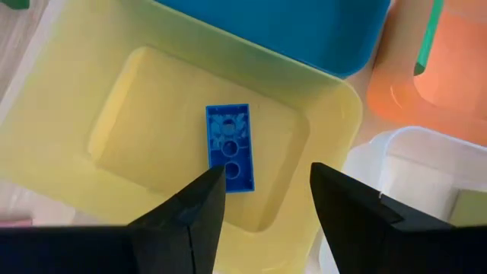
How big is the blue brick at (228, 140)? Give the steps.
Physical size ~ 6.4 cm
Edges: (226, 105), (232, 192)
Size in the image = sqrt((232 - 226)**2 + (192 - 105)**2) = 87 px
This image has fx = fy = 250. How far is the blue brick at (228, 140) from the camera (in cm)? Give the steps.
Distance = focal length * physical size / size in the image = 250 * 6.4 / 87 = 18.4 cm
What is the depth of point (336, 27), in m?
0.210
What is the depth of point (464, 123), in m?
0.210
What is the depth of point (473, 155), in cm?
16.4
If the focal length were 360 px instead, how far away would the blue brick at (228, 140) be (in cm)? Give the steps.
Distance = focal length * physical size / size in the image = 360 * 6.4 / 87 = 26.5 cm
